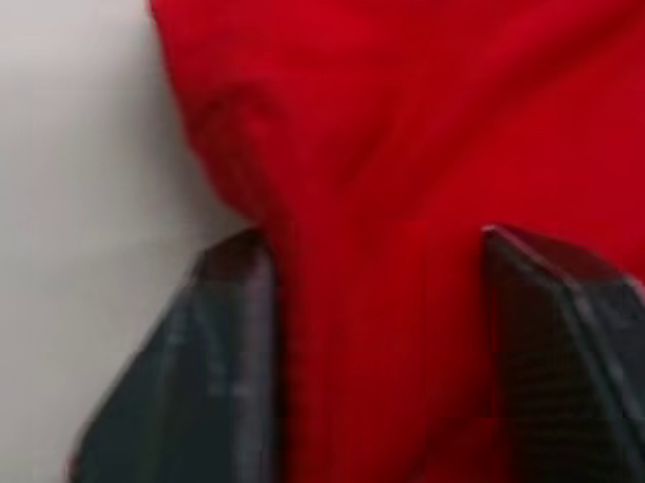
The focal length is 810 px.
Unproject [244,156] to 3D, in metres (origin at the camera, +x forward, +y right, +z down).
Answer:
(0.087, -0.008, -0.009)

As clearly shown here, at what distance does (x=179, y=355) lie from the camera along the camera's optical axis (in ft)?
0.23

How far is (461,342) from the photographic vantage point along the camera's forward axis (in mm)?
91

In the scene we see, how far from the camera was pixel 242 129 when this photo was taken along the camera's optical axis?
0.09 metres

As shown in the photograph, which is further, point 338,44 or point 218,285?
point 338,44

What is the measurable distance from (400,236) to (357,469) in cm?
2.7

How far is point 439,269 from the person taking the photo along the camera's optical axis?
0.09 metres

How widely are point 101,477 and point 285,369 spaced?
0.02 m

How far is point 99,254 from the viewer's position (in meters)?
0.10

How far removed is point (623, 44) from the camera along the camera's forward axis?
11.6 centimetres

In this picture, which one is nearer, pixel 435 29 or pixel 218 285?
pixel 218 285

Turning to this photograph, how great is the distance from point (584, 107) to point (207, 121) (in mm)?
53

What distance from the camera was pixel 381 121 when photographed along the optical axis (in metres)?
0.10

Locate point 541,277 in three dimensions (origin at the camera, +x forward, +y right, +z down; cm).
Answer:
(7.7, 2.1, 0.3)

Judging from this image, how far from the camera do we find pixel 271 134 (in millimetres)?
88

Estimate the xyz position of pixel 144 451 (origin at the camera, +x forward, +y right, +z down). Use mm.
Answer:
(64, -14, 16)

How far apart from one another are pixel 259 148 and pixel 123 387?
1.20 inches

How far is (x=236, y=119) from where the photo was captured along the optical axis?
88mm

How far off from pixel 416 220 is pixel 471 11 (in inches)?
1.42

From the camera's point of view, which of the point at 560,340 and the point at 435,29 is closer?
the point at 560,340
